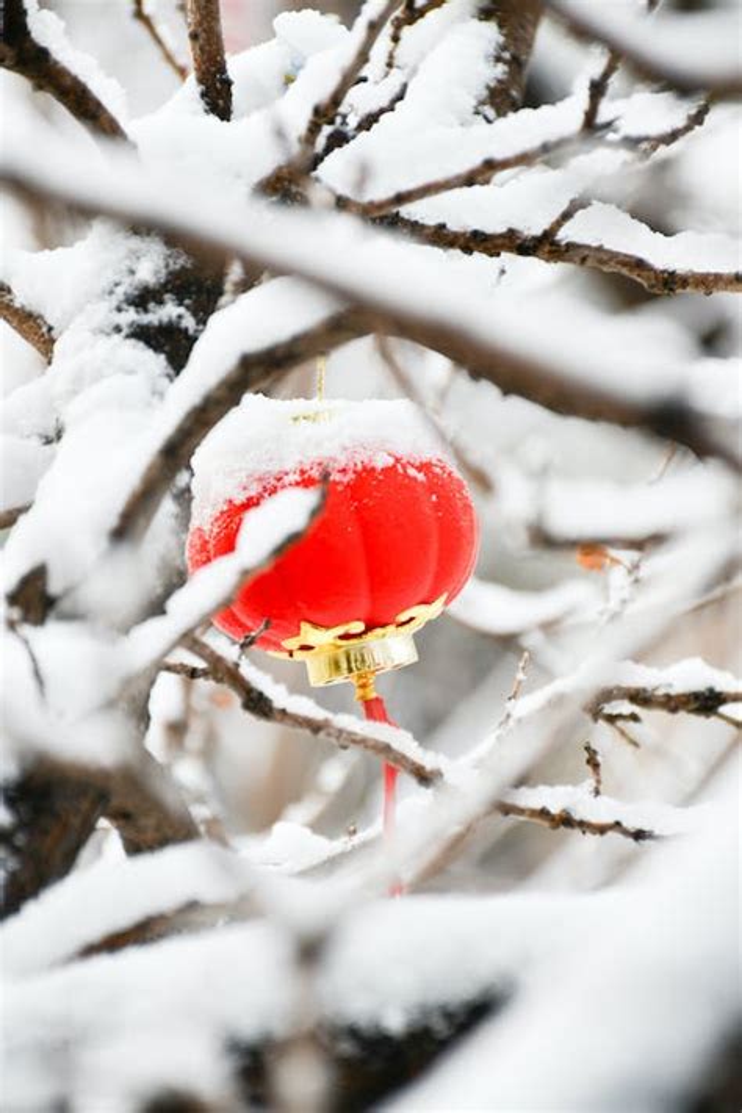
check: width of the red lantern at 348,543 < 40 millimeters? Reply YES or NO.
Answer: NO
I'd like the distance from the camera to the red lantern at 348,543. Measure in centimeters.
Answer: 44.1 centimeters
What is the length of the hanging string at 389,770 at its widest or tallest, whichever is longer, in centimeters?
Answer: 6.2 centimeters
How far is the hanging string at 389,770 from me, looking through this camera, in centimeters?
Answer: 44.7 centimeters
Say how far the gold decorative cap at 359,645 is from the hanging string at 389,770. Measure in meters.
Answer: 0.040 meters
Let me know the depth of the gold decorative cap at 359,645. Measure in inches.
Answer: 18.5 inches
